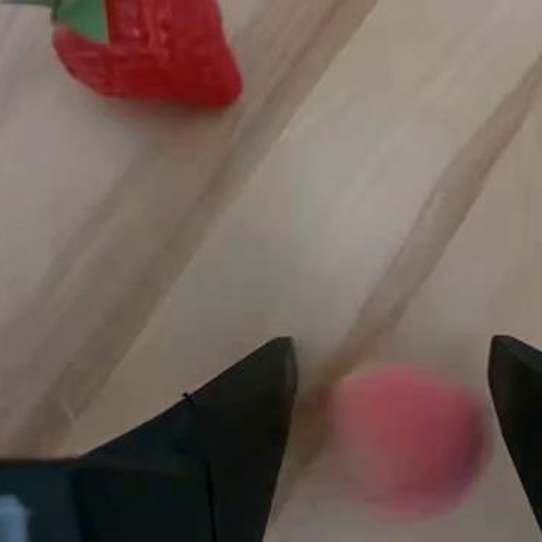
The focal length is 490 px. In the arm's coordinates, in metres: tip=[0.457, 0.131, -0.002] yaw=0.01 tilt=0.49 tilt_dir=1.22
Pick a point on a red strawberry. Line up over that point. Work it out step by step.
Red strawberry: pixel (145, 45)
Going straight down, the gripper lands at: (384, 354)
Gap right in the image ≈ -0.049 m
Gap up in the image ≈ 0.054 m
Image right, in the arm's axes = (cos(yaw), sin(yaw)) = (cos(0.01), sin(0.01)) = (1.000, 0.010)
Image up, in the arm's axes = (-sin(yaw), cos(yaw)) = (-0.010, 1.000)
Move = gap right * image right + gap up * image up = -0.049 * (1.000, 0.010) + 0.054 * (-0.010, 1.000) = (-0.050, 0.054) m
Goal = tip + move = (0.457, 0.131) + (-0.050, 0.054) = (0.407, 0.185) m
Length of the move = sqrt((-0.050)^2 + 0.054^2) = 0.074 m
Lined up before the move (within 0.02 m)? 0.074 >= 0.02, so no
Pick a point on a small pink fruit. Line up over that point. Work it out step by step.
Small pink fruit: pixel (408, 437)
Going straight down, the gripper lands at: (384, 354)
Gap right in the image ≈ 0.006 m
Gap up in the image ≈ -0.020 m
Image right, in the arm's axes = (cos(yaw), sin(yaw)) = (cos(0.01), sin(0.01)) = (1.000, 0.010)
Image up, in the arm's axes = (-sin(yaw), cos(yaw)) = (-0.010, 1.000)
Move = gap right * image right + gap up * image up = 0.006 * (1.000, 0.010) + (-0.020) * (-0.010, 1.000) = (0.006, -0.020) m
Goal = tip + move = (0.457, 0.131) + (0.006, -0.020) = (0.463, 0.111) m
Length of the move = sqrt(0.006^2 + (-0.020)^2) = 0.021 m
Lined up before the move (within 0.02 m)? 0.021 >= 0.02, so no
